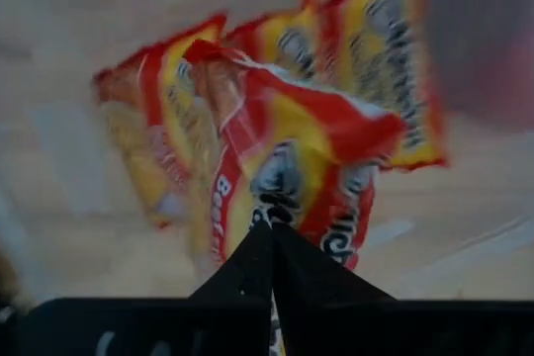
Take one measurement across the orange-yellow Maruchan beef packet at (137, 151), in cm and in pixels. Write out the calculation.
Real span ≈ 13.1 cm
Endpoints: (118, 64), (154, 223)
Apparent span = sqrt((154 - 118)^2 + (223 - 64)^2) = 163 px
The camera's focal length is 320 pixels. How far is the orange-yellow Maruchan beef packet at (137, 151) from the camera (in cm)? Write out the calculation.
Depth = focal length * real span / apparent span = 320 * 13.1 / 163 = 25.7 cm
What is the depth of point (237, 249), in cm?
8.1
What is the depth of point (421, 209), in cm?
32.1
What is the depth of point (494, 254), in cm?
35.3
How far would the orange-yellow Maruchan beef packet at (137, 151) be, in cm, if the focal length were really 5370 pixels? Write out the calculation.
Depth = focal length * real span / apparent span = 5370 * 13.1 / 163 = 431.6 cm
